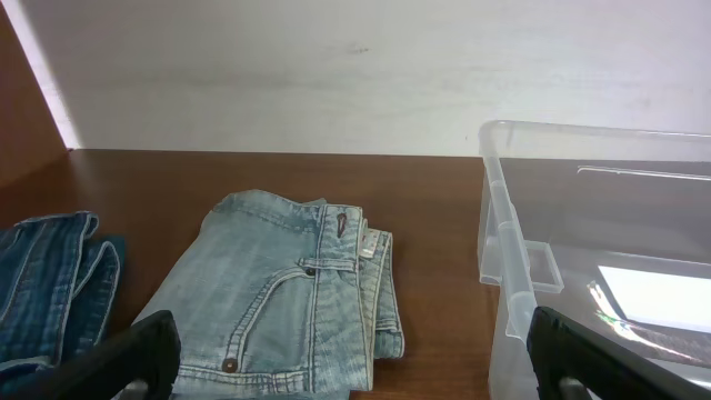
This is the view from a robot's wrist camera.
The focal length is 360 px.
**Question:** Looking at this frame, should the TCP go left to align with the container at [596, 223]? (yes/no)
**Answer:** no

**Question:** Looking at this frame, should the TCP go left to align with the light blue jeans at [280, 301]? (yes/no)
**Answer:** yes

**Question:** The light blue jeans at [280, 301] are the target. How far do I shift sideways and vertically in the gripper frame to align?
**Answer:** left: 6.1 cm; down: 12.8 cm

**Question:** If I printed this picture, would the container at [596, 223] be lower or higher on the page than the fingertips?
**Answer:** higher

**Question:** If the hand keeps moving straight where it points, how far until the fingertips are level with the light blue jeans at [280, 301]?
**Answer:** 15.4 cm

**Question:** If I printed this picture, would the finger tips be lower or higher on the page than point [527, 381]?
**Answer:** higher

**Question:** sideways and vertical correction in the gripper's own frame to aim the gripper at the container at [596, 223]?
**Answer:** right: 25.7 cm; down: 11.8 cm

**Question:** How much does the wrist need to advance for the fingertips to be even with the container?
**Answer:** 26.4 cm

